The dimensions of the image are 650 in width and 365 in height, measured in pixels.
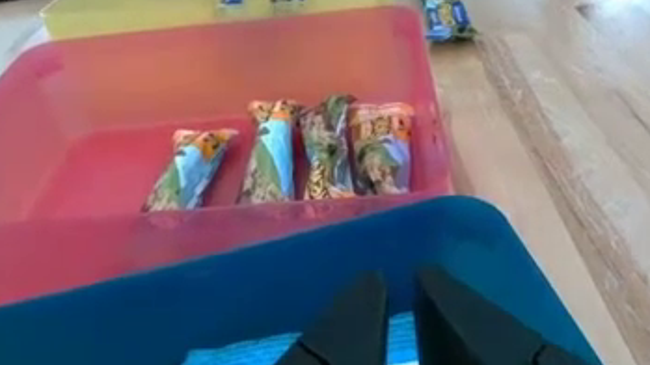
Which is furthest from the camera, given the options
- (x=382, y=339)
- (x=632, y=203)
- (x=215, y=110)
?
(x=215, y=110)

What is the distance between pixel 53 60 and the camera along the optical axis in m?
0.388

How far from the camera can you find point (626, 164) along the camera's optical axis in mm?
324

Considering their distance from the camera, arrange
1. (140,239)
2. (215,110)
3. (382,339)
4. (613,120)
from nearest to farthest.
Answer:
1. (382,339)
2. (140,239)
3. (613,120)
4. (215,110)

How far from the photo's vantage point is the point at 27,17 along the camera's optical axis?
64.1 cm

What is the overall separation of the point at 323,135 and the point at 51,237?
0.152m

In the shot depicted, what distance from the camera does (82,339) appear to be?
218mm

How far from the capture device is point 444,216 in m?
0.222

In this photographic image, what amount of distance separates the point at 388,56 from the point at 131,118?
0.180m

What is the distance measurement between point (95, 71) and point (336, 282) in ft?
0.834

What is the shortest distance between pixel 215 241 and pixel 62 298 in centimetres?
5.9

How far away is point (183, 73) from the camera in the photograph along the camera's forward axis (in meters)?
0.397

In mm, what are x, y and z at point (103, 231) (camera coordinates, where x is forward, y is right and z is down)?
(237, -87, 19)

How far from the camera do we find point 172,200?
0.304m

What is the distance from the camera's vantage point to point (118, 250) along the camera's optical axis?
9.63 inches

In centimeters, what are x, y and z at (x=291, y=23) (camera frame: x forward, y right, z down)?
(37.7, -2.1, -9.9)

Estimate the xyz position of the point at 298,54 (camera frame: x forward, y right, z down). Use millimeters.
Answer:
(391, -17, -83)

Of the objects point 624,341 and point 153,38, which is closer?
point 624,341

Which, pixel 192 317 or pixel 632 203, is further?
pixel 632 203

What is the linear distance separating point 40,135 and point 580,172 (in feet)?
1.048

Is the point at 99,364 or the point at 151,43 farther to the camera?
the point at 151,43

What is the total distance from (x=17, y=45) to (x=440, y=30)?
406 mm

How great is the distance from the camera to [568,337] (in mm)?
174
